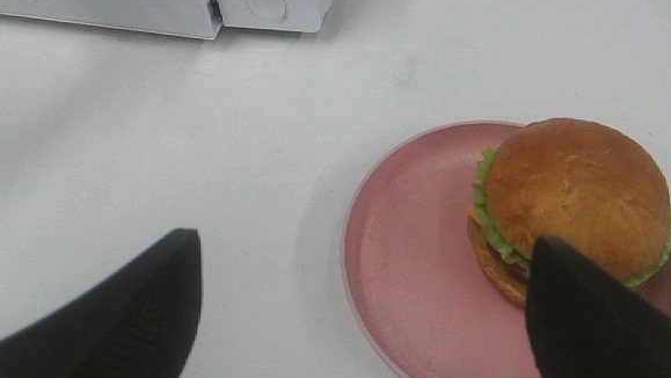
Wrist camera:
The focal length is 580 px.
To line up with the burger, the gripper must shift right.
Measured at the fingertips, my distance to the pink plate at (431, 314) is 26.1 cm.
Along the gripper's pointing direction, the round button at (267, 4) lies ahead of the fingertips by 42.4 cm.
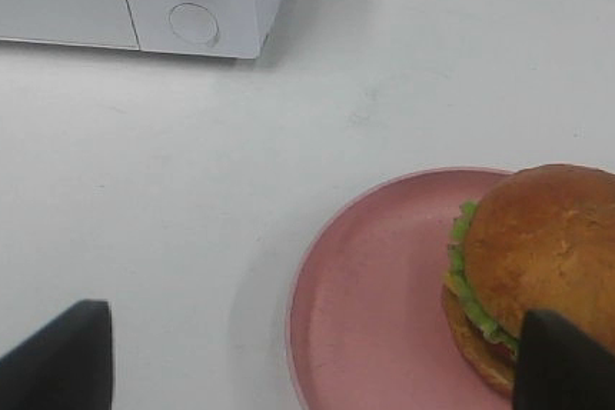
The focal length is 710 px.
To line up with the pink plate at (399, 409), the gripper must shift right.
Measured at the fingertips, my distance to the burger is 21.8 cm.
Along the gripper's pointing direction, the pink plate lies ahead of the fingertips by 19.3 cm.
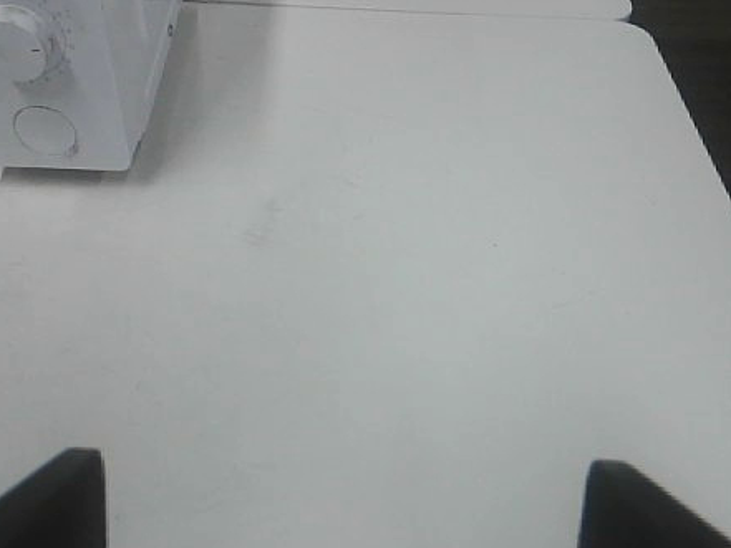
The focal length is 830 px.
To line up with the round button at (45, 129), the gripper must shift left.
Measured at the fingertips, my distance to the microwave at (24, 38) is 39.7 cm.
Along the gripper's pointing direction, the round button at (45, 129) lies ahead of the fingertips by 40.3 cm.
